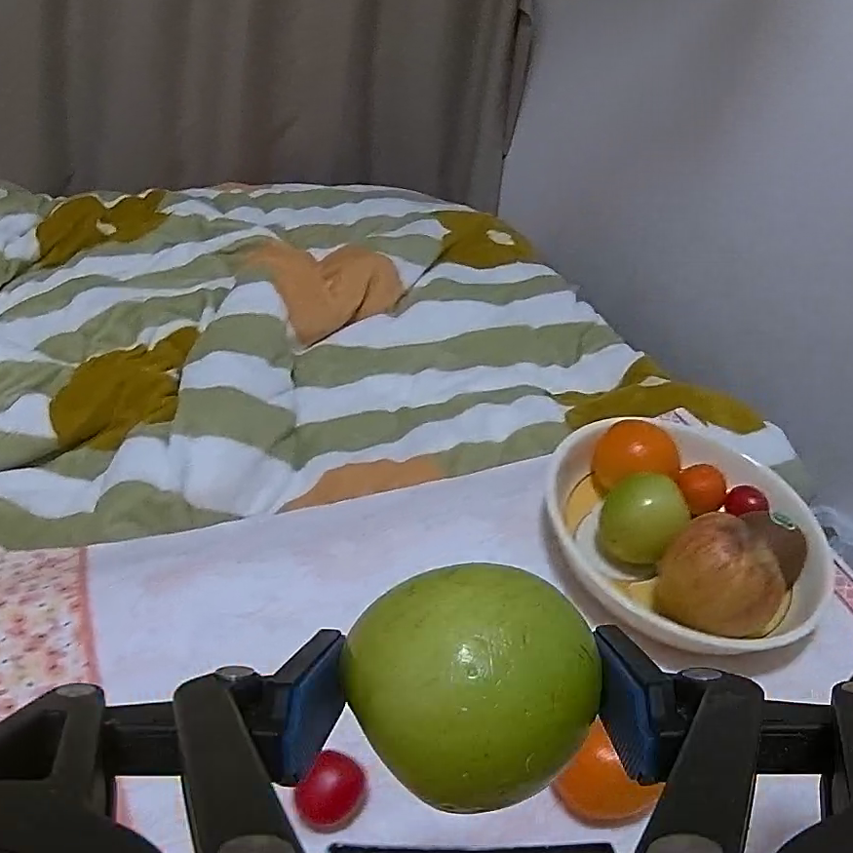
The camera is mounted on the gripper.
Looking at this photo, which side of the small red fruit @ [332, 792] holds the green apple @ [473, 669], right or left?

right

If this photo were printed on thin paper and viewed through the back against a light, would the small red fruit @ [332, 792] appear to the left or right of the green apple?

right

Should the photographer's focus distance for the small red fruit @ [332, 792] be set nearer or farther compared with that for the green apple?

farther

